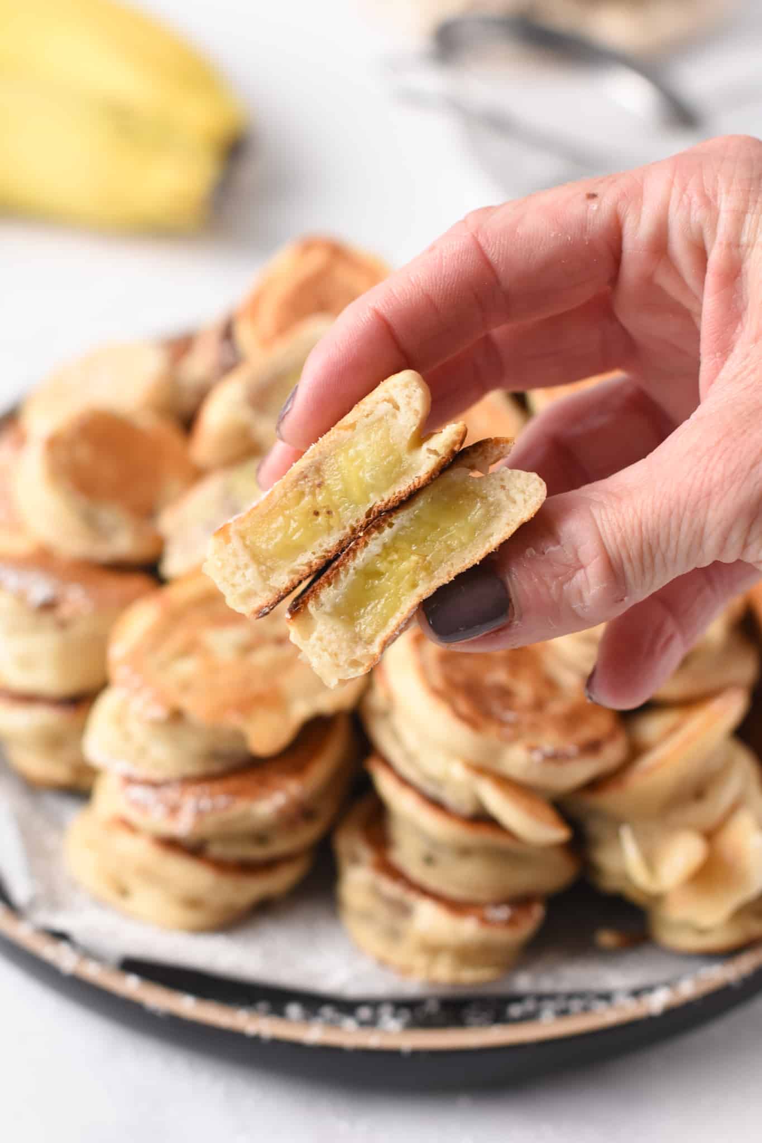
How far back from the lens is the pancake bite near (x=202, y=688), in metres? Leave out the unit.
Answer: 0.352
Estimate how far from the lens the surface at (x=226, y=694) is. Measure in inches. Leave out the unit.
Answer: 13.8
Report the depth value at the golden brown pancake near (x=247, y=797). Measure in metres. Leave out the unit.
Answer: 0.349
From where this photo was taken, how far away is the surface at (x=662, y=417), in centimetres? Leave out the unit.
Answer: 32.9
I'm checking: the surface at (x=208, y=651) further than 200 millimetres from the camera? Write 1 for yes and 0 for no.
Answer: 1
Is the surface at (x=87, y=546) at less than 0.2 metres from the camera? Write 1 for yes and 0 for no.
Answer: 0
